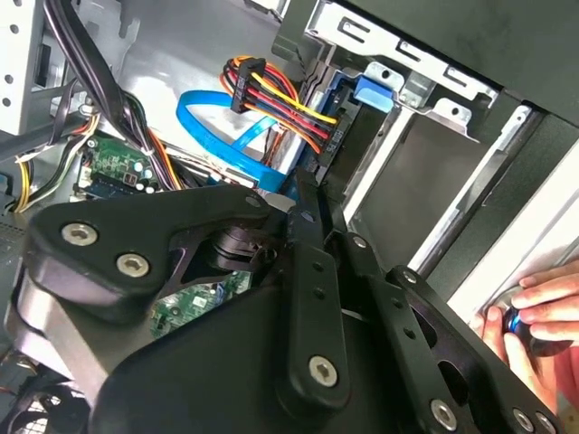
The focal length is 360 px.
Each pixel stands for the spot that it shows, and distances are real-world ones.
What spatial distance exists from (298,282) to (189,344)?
28 millimetres

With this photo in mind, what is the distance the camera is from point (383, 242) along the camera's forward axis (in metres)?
0.27

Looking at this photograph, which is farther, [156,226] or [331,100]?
[331,100]

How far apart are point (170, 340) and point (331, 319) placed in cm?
3.2

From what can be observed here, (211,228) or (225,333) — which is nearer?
(225,333)

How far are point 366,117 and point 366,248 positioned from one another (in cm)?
7.0

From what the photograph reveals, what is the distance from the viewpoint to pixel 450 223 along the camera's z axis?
0.17 m

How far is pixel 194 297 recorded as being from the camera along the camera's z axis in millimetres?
378

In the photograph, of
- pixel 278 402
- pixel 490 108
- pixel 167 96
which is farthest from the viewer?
pixel 167 96

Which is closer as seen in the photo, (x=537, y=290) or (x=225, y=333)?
(x=225, y=333)

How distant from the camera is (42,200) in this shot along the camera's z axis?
335 mm

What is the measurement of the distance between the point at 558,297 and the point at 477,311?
0.274 ft

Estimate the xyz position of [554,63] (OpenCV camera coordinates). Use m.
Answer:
(0.102, -0.058, 0.136)

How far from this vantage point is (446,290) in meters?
0.18

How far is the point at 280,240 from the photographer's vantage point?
0.11 metres

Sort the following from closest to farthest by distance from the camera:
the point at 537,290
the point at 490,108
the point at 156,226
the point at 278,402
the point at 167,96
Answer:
the point at 278,402 < the point at 156,226 < the point at 490,108 < the point at 167,96 < the point at 537,290

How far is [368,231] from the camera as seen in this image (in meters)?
0.31

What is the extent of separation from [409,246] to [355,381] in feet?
0.55

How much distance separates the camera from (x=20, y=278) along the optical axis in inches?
2.70

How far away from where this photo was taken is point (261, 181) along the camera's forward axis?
153mm

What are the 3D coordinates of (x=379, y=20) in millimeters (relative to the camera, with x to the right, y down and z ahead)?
(34, -72, 131)

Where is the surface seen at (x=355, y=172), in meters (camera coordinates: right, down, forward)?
(0.033, -0.021, 0.176)

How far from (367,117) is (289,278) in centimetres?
10.7
